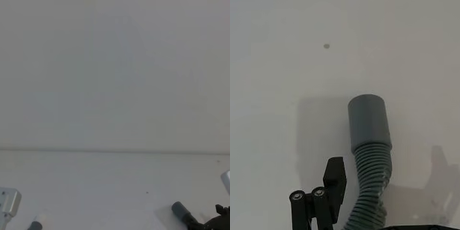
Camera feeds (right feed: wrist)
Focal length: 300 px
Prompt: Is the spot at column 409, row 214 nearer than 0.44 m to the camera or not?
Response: yes

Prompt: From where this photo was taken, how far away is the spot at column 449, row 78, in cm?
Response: About 26.5 cm from the camera.

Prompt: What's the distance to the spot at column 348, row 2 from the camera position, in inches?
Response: It's about 12.9 in away.

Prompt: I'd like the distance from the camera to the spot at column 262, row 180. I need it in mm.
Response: Close to 223 mm.

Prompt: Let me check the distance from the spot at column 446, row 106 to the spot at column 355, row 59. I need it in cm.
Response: The distance is about 9.7 cm.

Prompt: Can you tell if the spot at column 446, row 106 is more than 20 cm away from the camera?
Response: yes

